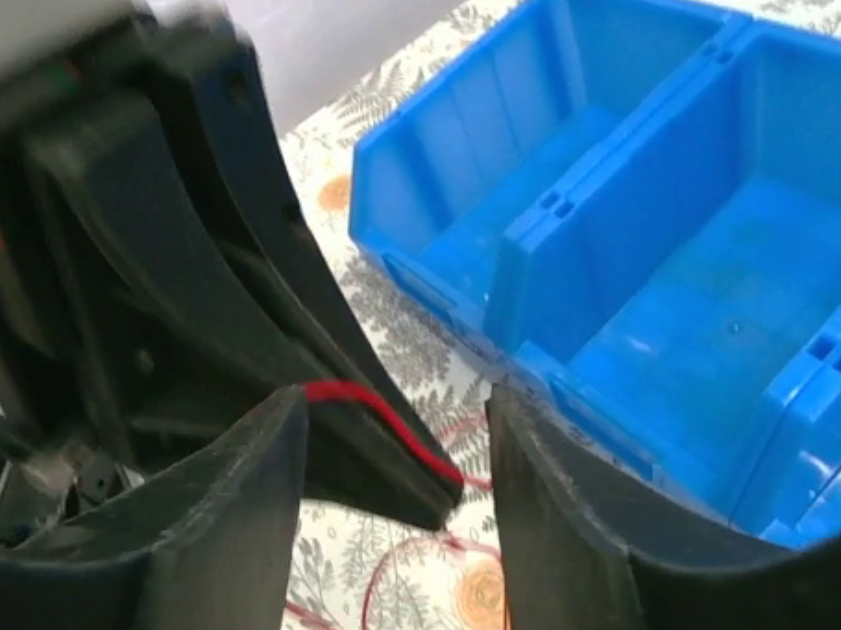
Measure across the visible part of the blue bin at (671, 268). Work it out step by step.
Real span ≈ 24.4 cm
Edges: (551, 397), (751, 22)
Apparent span = √((751 − 551)² + (397 − 22)²) = 425 px
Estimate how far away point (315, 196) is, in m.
0.637
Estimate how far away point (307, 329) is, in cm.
15.9
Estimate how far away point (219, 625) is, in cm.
8.2
